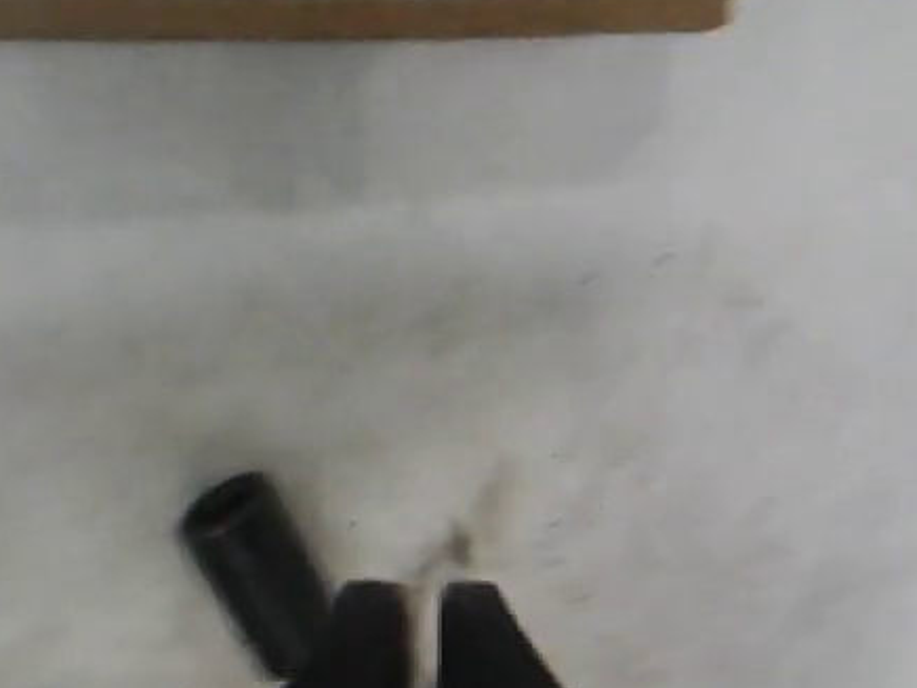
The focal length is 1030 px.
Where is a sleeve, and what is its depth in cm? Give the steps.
Pixel: (253, 571)
Opposite edges: (219, 601), (307, 551)
Span in pixels = √((307 - 219)² + (601 - 551)²) = 101 px
True span ≈ 1.8 cm
Depth = focal length × true span / span in pixels = 1030 × 1.8 / 101 = 18.4 cm
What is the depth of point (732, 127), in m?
0.23
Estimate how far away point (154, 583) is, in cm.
19.4
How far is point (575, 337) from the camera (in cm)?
22.5
